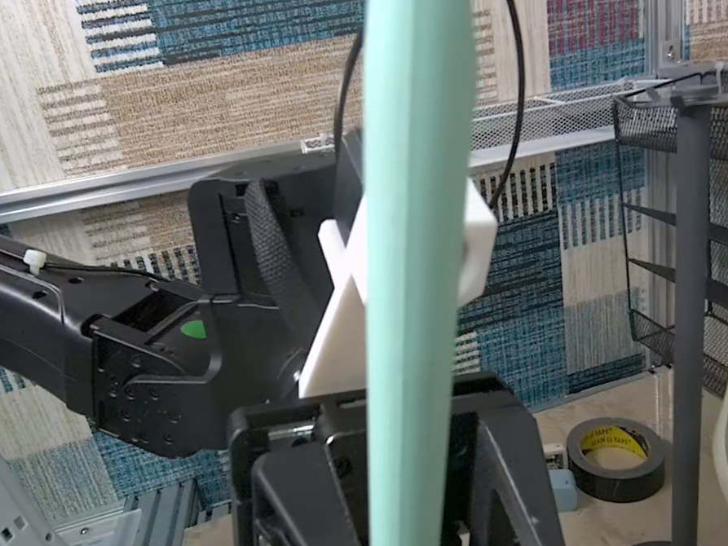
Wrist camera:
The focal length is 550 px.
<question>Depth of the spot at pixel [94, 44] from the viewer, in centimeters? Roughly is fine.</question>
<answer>62 centimeters.</answer>
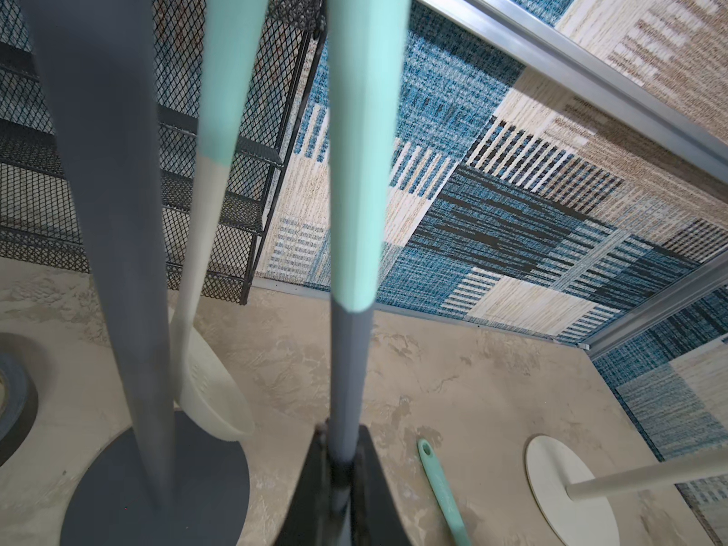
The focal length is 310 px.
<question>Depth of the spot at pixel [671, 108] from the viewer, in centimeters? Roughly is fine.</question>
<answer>36 centimeters.</answer>
